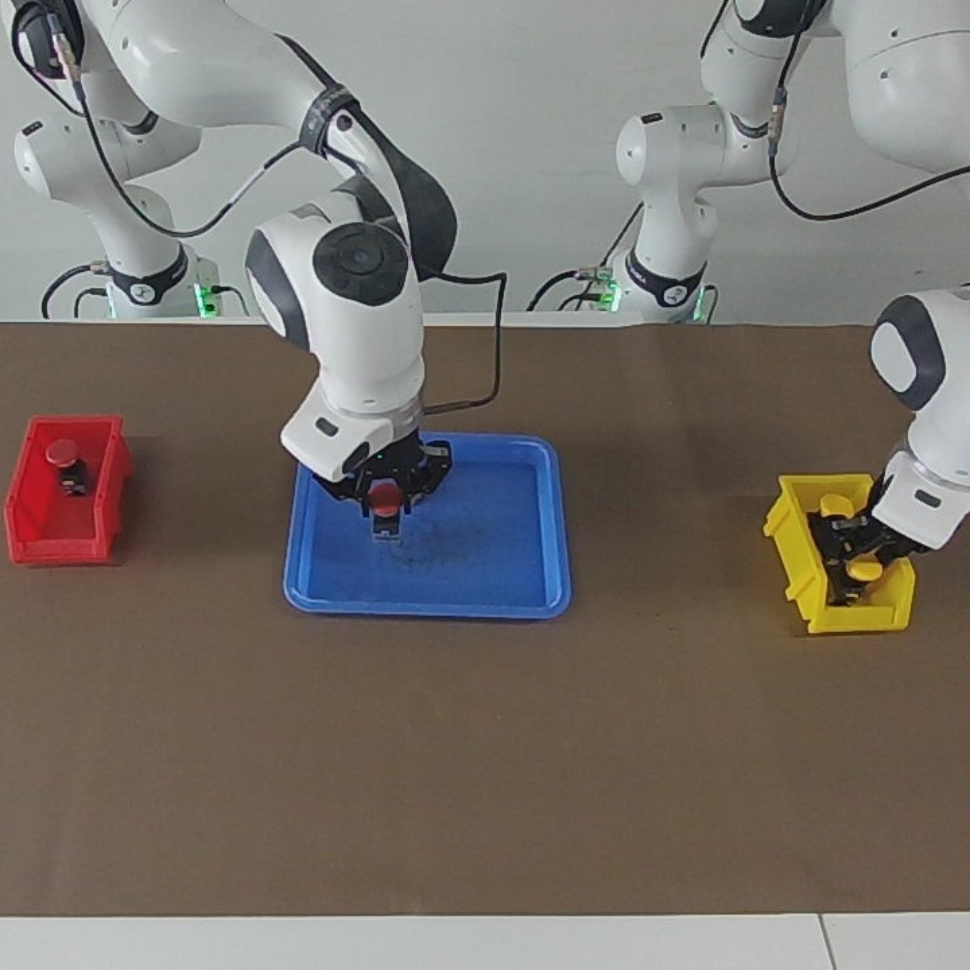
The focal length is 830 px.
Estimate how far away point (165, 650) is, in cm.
93.5
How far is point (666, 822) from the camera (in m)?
0.84
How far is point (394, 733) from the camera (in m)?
0.88
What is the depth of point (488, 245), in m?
1.92
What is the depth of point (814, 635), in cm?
94.7
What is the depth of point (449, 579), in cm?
99.1
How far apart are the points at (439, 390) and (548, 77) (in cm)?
80.6
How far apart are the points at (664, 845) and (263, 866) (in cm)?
39.7
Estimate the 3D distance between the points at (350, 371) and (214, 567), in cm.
45.2
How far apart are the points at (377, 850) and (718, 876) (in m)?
0.33
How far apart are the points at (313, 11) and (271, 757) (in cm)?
128.6
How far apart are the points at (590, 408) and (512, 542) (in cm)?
25.3
